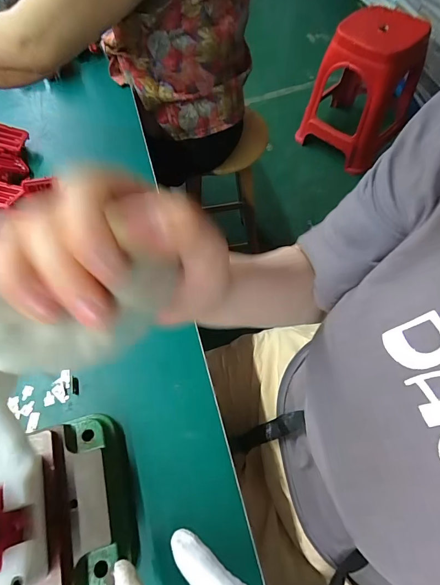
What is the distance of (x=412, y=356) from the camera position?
220mm

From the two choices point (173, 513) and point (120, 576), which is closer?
point (120, 576)

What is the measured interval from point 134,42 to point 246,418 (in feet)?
2.215

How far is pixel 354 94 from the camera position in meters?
1.864

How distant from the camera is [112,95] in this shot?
2.327ft

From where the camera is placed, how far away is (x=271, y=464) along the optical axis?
0.459m

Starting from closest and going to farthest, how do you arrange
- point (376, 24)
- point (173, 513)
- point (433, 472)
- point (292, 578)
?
point (433, 472), point (173, 513), point (292, 578), point (376, 24)

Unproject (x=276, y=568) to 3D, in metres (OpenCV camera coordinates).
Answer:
(0.070, 0.343, 0.428)

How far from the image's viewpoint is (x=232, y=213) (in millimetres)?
1153

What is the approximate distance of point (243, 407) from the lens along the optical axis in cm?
55.9

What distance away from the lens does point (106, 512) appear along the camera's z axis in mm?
332

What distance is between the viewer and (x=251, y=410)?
56.2 centimetres

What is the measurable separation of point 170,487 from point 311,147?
1724mm

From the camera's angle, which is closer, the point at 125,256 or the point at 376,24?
the point at 125,256

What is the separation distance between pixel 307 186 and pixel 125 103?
3.669 feet

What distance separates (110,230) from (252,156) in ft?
2.863

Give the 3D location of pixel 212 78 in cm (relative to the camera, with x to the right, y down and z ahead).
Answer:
(-1.5, -42.9, 68.1)

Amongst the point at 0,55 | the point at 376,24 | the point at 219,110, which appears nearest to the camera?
the point at 0,55

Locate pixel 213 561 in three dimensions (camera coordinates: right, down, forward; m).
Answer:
(-0.005, 0.204, 0.261)

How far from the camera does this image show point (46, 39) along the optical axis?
1.491 ft

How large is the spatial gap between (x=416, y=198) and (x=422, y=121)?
0.188 ft

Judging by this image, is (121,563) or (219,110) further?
(219,110)

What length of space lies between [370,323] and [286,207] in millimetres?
1444
